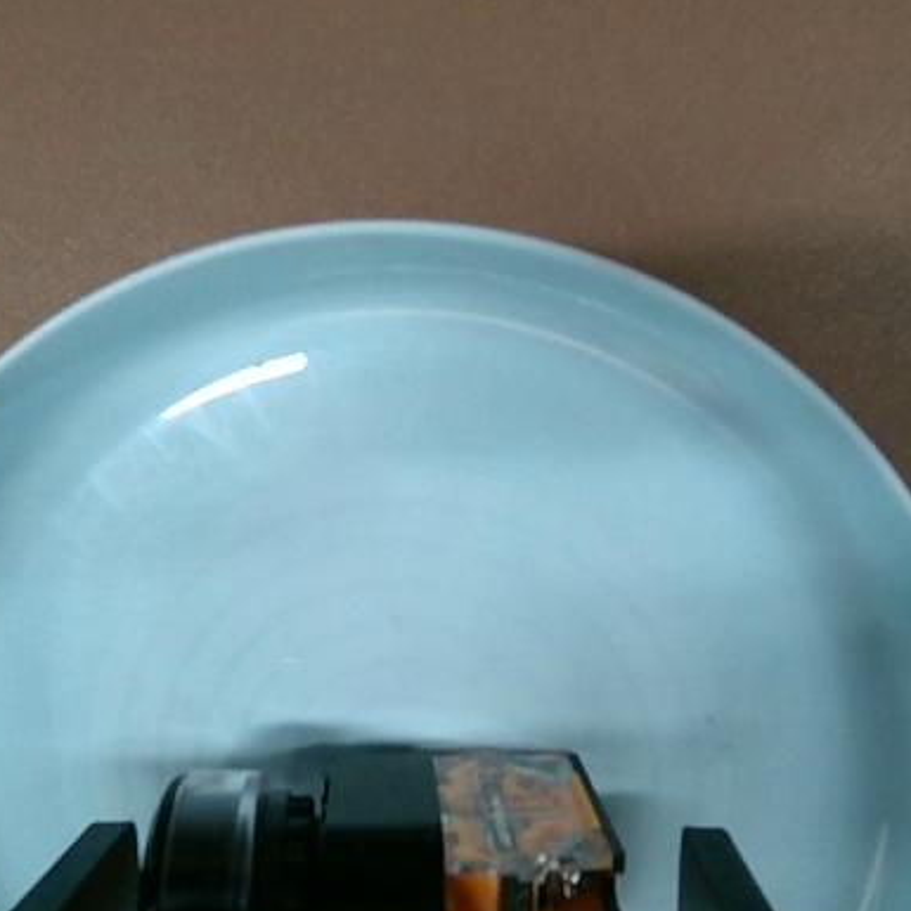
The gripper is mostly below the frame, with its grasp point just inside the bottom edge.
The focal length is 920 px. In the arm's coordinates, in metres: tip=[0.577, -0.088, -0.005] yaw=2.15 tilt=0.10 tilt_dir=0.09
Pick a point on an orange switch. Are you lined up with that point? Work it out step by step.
Orange switch: pixel (412, 888)
Where the gripper would land: (409, 877)
Gap right in the image ~ 0.005 m
Gap up in the image ~ 0.021 m
Image right, in the arm's axes = (cos(yaw), sin(yaw)) = (cos(2.15), sin(2.15)) = (-0.547, 0.837)
Image up, in the arm's axes = (-sin(yaw), cos(yaw)) = (-0.837, -0.547)
Move = gap right * image right + gap up * image up = 0.005 * (-0.547, 0.837) + 0.021 * (-0.837, -0.547) = (-0.020, -0.007) m
New position = tip + move = (0.577, -0.088) + (-0.020, -0.007) = (0.557, -0.095) m
Distance to move = sqrt((-0.020)**2 + (-0.007)**2) = 0.021 m
Lined up (within 0.02 m)? 0.021 >= 0.02, so no
